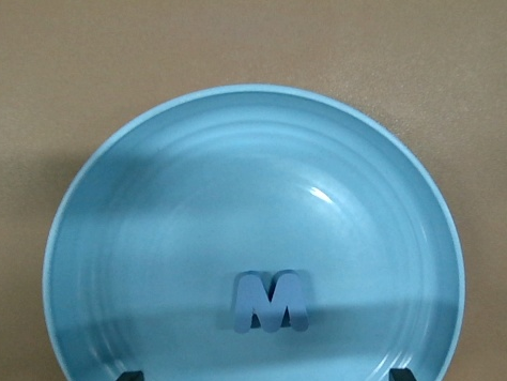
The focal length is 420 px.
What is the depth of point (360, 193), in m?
0.21
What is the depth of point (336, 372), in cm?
22.3
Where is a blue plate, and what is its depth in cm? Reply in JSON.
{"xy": [227, 182], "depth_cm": 20.7}
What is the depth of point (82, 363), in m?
0.20
